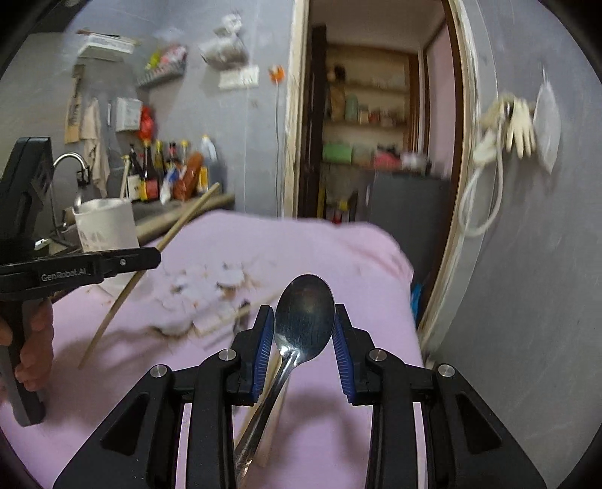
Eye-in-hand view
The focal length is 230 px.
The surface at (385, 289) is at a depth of 29.9cm.
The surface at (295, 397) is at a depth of 15.6cm.
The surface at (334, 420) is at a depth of 13.5cm.
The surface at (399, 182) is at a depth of 108.3cm.
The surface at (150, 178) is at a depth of 75.8cm.
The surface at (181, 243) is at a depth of 42.2cm.
